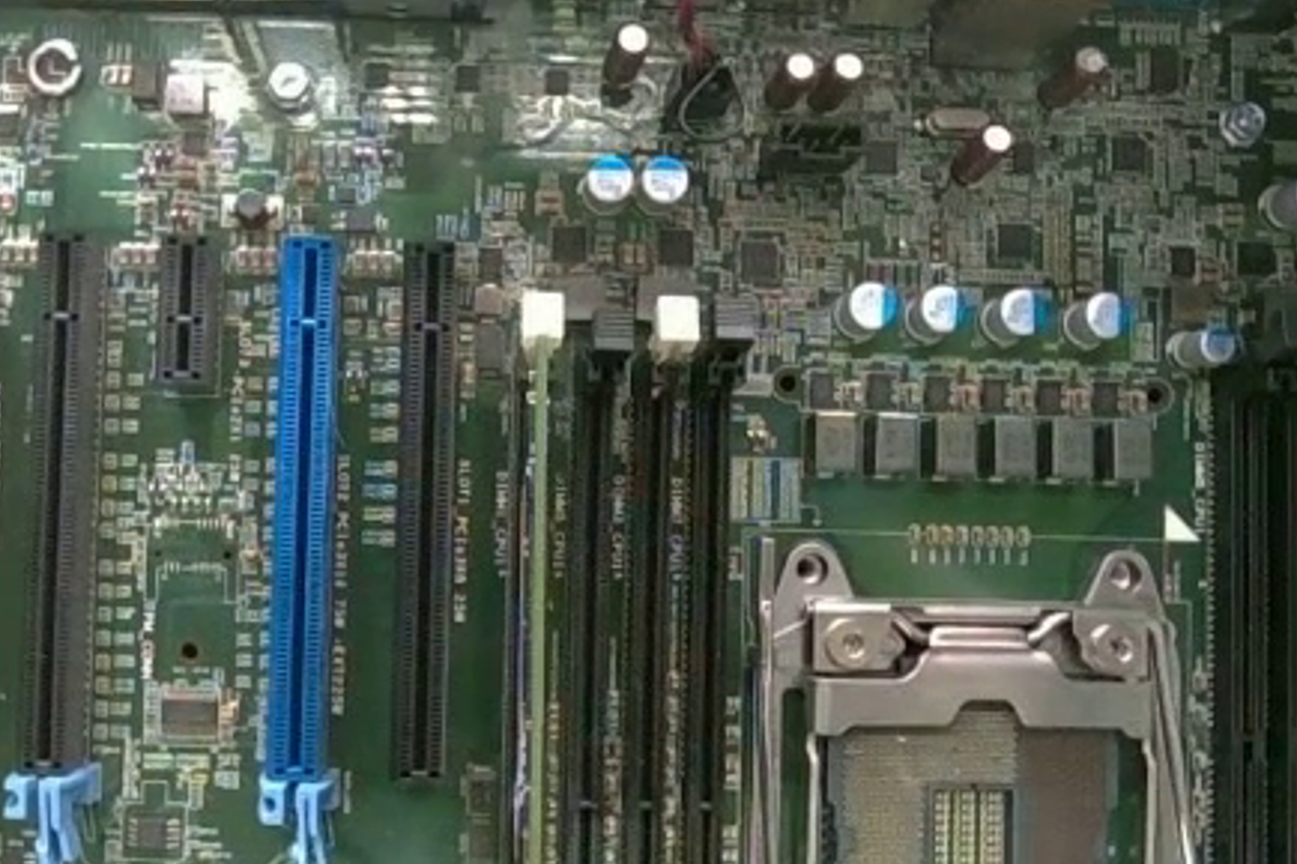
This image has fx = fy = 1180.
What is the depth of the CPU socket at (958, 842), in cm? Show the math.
Real size ≈ 7.9 cm
Opposite edges: (747, 836), (1195, 849)
Size in the image = √((1195 − 747)² + (849 − 836)²) = 448 px
Depth = focal length × real size ÷ size in the image = 1180 × 7.9 ÷ 448 = 20.8 cm
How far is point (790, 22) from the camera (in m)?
0.208
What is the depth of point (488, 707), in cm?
20.3
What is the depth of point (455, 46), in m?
0.208
